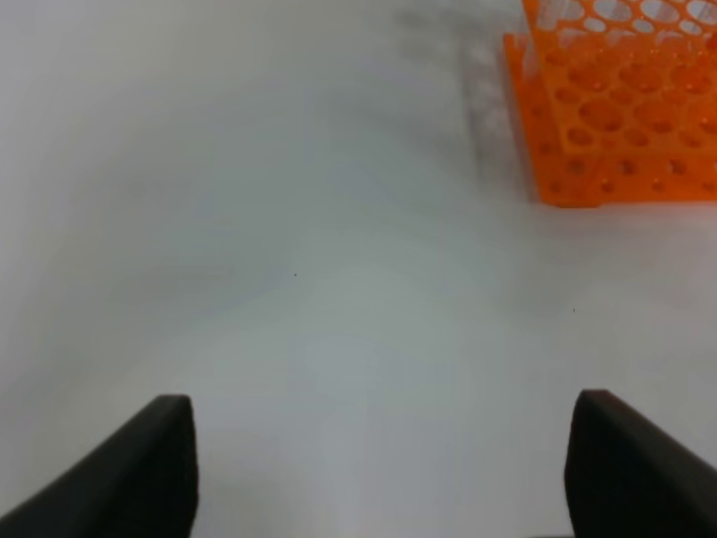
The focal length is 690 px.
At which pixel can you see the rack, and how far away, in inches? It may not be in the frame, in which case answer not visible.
(621, 109), 17.5 inches
